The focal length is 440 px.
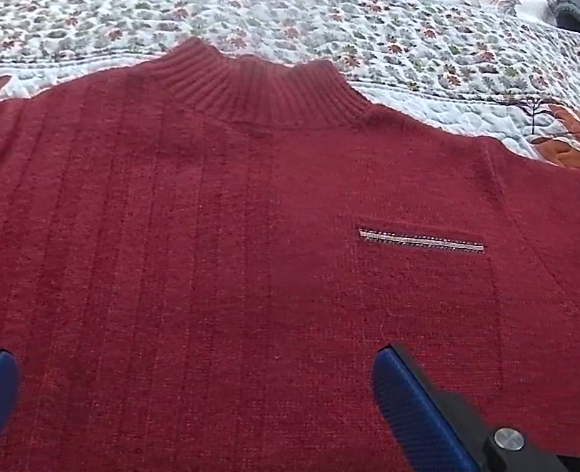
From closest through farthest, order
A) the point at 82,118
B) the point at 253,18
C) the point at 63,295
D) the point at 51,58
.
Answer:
1. the point at 63,295
2. the point at 82,118
3. the point at 51,58
4. the point at 253,18

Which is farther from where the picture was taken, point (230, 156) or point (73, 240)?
point (230, 156)

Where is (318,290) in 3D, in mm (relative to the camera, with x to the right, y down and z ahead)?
(14, 27, 216)

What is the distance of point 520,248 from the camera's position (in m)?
0.26

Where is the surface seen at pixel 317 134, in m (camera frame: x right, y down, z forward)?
(0.019, -0.064, 0.276)

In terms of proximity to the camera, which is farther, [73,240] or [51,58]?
[51,58]

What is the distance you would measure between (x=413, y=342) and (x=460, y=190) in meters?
0.12

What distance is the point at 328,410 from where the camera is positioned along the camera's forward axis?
0.613 ft

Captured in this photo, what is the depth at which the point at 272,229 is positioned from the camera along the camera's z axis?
9.02 inches

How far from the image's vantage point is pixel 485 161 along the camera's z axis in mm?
294

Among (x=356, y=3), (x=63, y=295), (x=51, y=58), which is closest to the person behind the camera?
(x=63, y=295)

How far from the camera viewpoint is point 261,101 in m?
0.28

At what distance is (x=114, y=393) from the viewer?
167 millimetres

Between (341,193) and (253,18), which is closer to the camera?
(341,193)

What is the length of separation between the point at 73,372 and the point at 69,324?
23mm

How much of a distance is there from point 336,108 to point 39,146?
0.20 metres

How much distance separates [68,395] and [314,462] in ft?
0.36

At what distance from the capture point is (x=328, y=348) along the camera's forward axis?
20.2 cm

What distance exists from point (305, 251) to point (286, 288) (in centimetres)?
2.4

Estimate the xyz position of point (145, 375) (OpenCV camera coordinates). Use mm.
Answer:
(-60, 61, 176)

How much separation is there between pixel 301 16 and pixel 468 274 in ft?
0.90

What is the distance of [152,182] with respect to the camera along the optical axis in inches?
9.14

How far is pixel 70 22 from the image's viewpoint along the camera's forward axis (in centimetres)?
31.8
